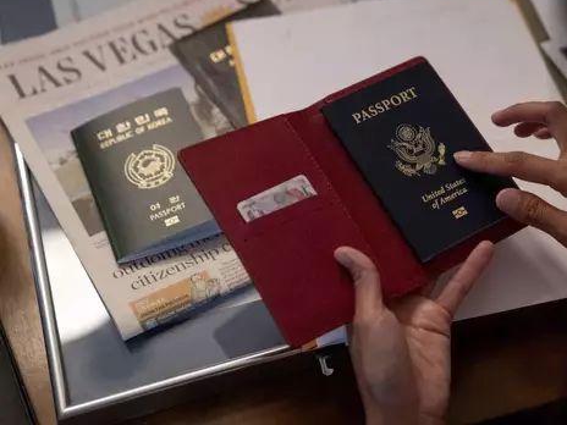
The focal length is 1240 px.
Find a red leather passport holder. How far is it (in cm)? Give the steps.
Location: (313, 219)
Edges: (208, 141), (406, 292)
Apparent span = √((406 - 208)² + (292 - 141)²) = 249 px
Physical span ≈ 15.4 cm
Depth = focal length · physical span / apparent span = 1240 · 15.4 / 249 = 76.7 cm
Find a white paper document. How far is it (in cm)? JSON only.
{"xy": [474, 78], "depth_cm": 91.5}
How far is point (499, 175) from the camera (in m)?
0.798
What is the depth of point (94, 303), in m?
0.804
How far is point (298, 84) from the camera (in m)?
0.892
